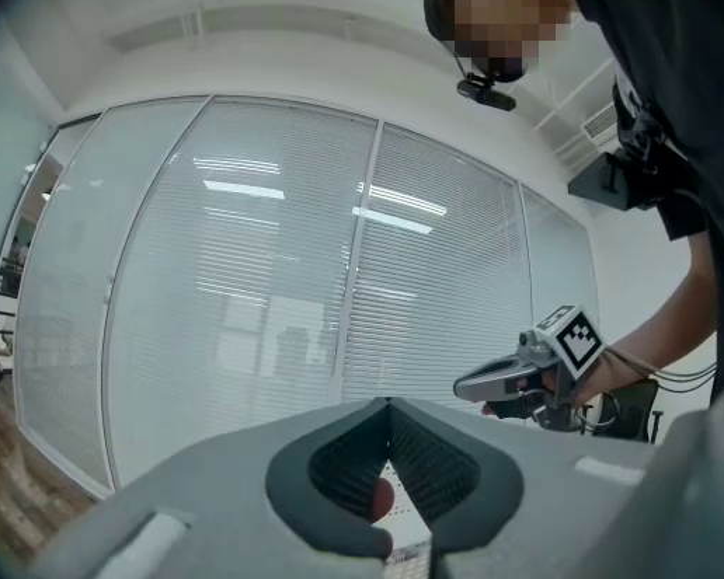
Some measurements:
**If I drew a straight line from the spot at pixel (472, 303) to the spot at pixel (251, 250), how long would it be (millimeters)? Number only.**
1054

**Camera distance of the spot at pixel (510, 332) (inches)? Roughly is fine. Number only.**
39

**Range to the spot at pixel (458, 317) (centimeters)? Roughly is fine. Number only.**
95

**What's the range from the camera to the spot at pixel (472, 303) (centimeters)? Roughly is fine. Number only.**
98

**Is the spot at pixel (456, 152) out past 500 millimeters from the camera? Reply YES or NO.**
YES

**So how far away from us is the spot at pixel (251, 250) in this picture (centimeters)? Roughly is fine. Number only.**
85

